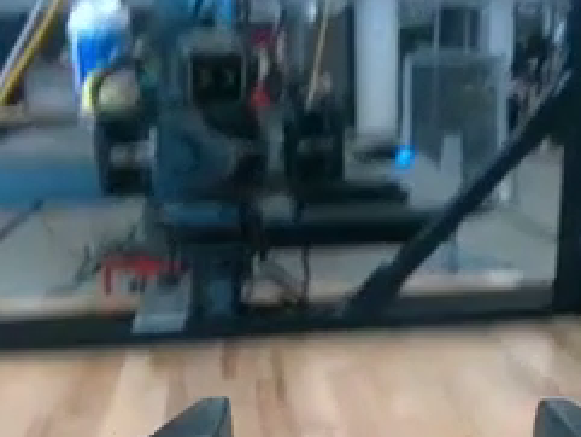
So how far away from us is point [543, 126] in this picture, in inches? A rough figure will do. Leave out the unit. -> 27
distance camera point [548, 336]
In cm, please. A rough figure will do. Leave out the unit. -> 55
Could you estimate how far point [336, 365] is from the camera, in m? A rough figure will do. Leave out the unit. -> 0.52
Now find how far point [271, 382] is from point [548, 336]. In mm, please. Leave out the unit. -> 208
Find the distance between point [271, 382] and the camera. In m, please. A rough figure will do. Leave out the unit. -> 0.50
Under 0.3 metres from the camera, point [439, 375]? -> Nope.
